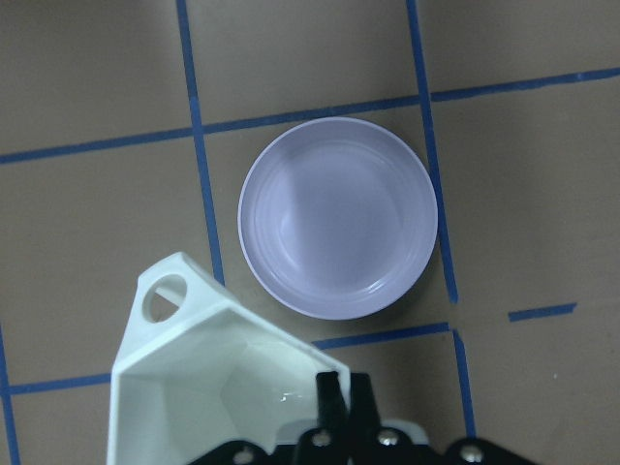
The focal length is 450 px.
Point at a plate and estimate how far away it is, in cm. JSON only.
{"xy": [334, 217], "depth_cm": 46.8}
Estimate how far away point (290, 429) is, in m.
0.196
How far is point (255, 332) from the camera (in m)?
0.193
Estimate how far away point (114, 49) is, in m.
0.467
